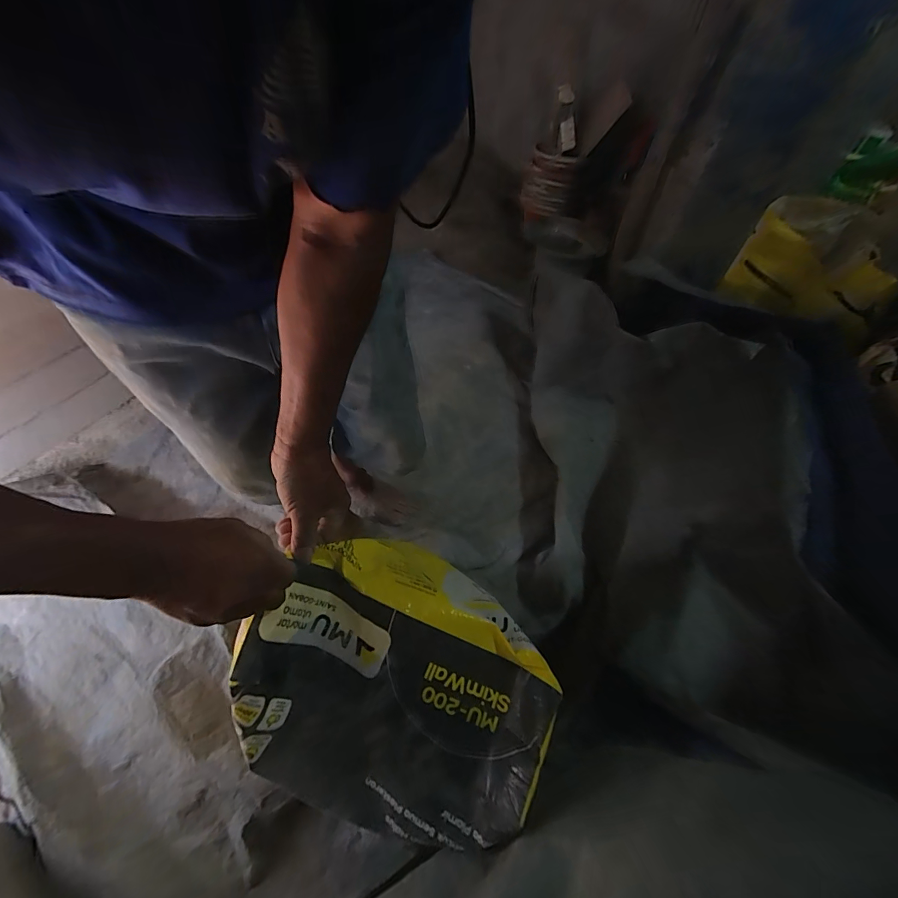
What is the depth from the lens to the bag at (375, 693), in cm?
40.8
